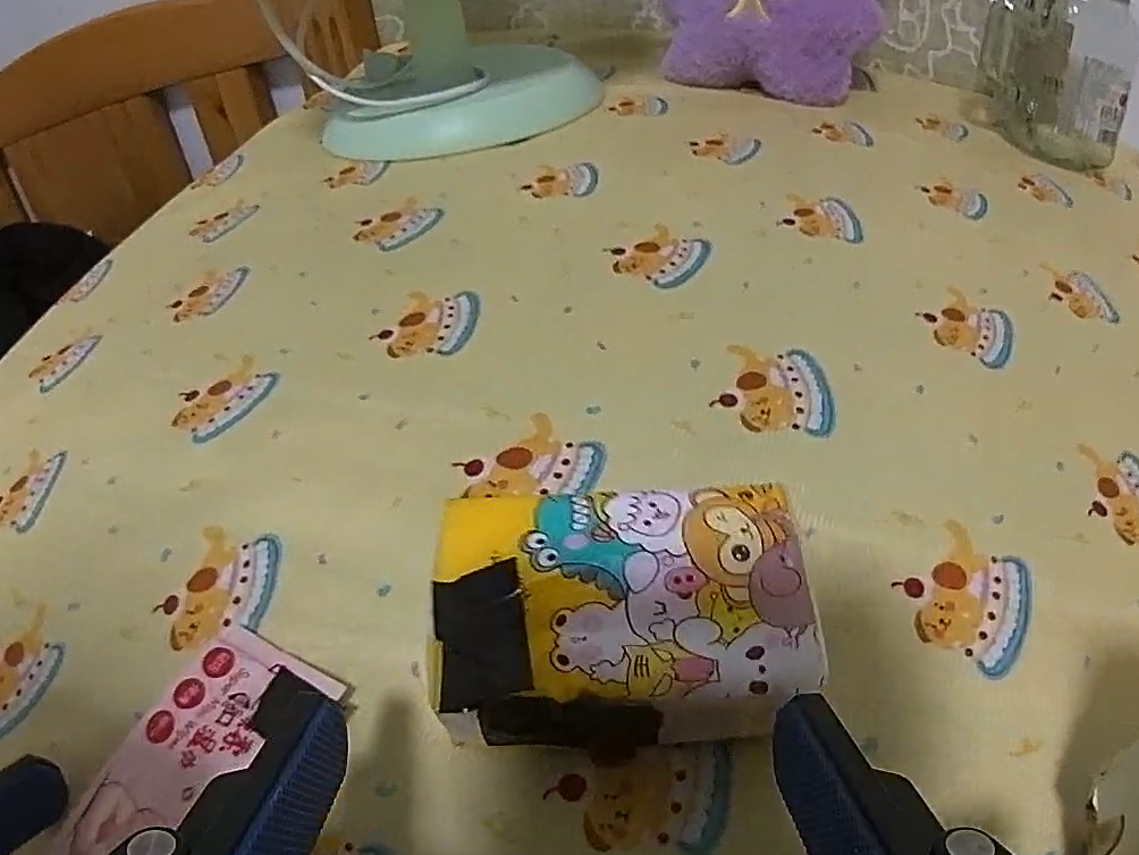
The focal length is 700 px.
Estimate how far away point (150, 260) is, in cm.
30.0
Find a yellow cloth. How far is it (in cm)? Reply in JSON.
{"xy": [963, 346], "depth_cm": 20.2}
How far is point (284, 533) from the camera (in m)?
0.18
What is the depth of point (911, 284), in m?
0.23
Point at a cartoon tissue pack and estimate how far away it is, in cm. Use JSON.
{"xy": [585, 618], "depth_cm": 12.8}
